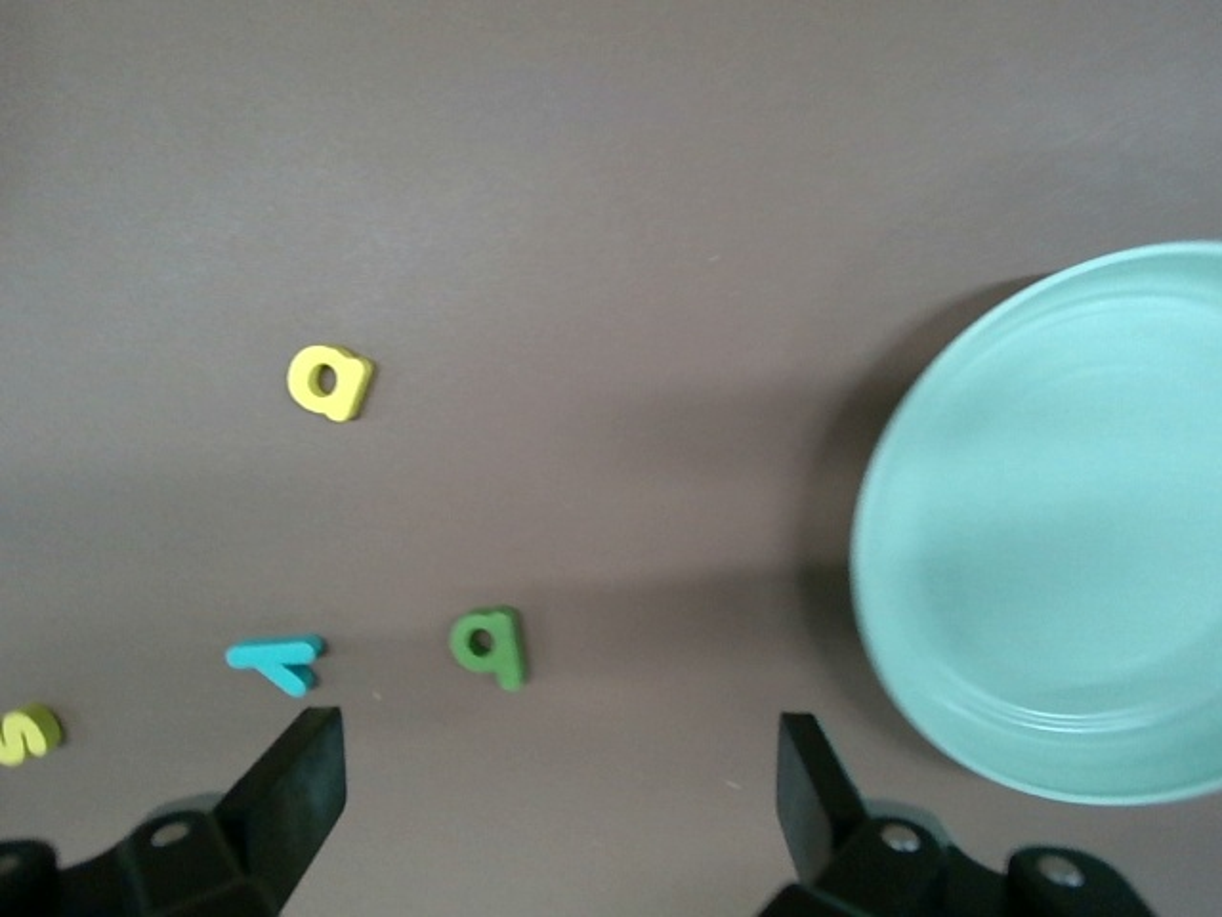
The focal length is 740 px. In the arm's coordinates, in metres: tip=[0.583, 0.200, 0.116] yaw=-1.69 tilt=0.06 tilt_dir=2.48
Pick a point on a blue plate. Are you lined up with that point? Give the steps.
Blue plate: at (1037, 526)
Going straight down, the gripper lands at: (594, 566)
Error right in the picture: about 0.163 m
Error up in the picture: about 0.017 m
Picture right, in the arm's axes = (cos(yaw), sin(yaw)) = (cos(-1.69), sin(-1.69)) = (-0.119, -0.993)
Picture up, in the arm's axes = (-sin(yaw), cos(yaw)) = (0.993, -0.119)
Move = error right * picture right + error up * picture up = 0.163 * (-0.119, -0.993) + 0.017 * (0.993, -0.119) = (-0.003, -0.164) m
New position = tip + move = (0.583, 0.200) + (-0.003, -0.164) = (0.580, 0.036) m
Distance to move = sqrt((-0.003)^2 + (-0.164)^2) = 0.164 m
Lined up (within 0.02 m)? 0.164 >= 0.02, so no
